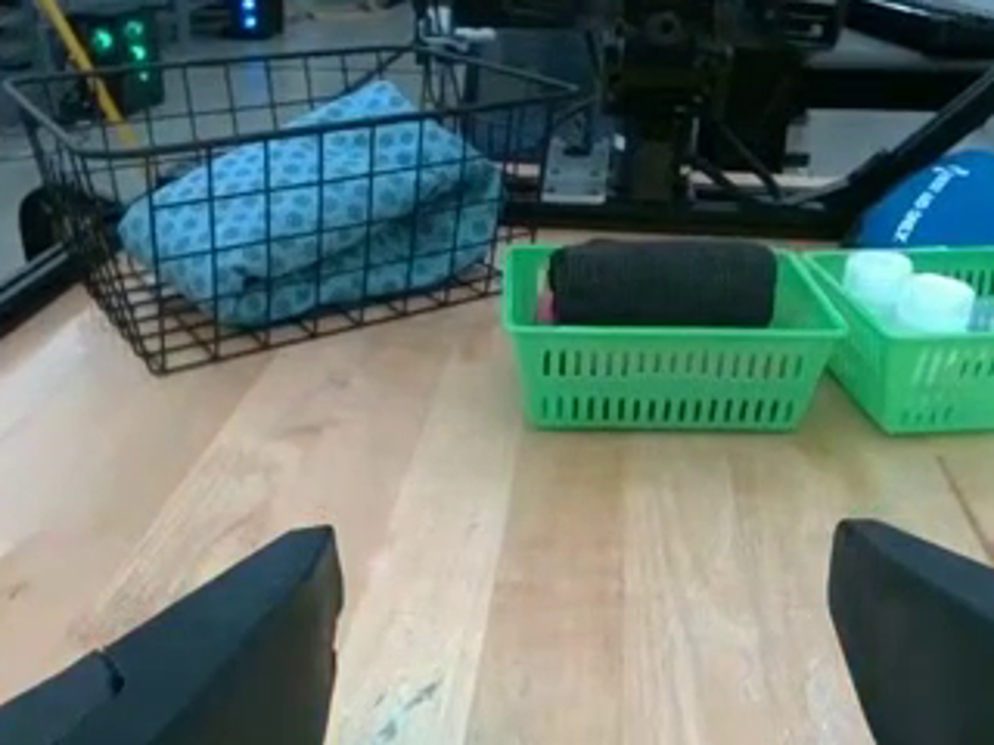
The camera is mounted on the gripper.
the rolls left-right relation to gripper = right
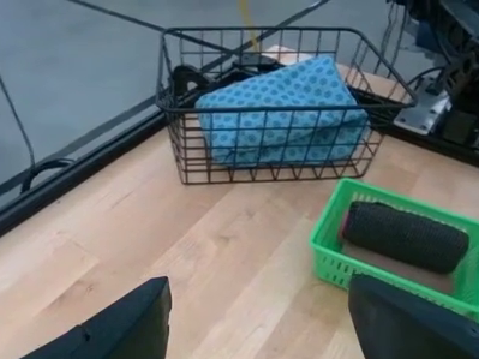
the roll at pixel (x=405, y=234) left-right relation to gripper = right
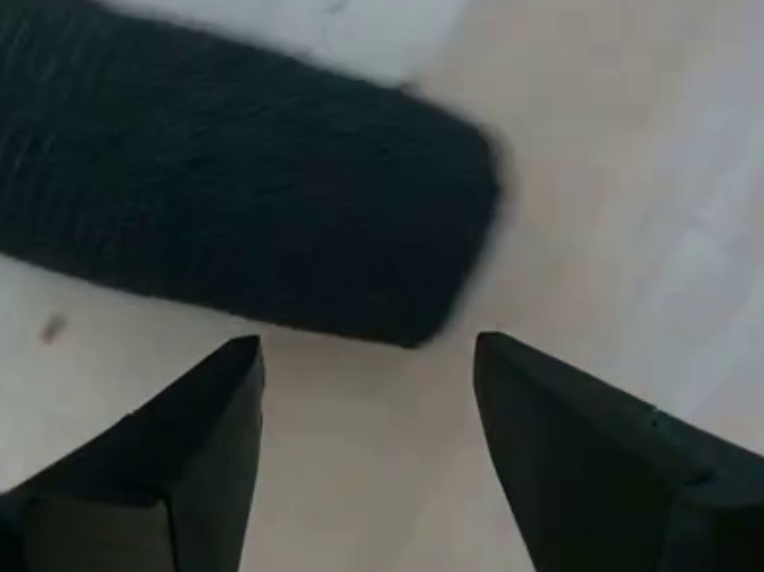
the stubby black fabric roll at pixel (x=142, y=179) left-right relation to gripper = left
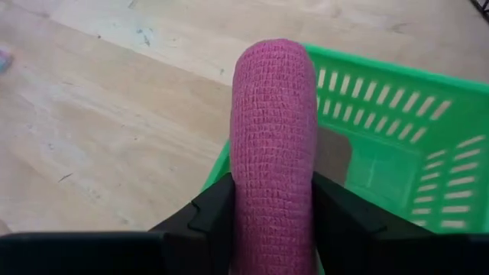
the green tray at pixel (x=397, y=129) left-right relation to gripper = right
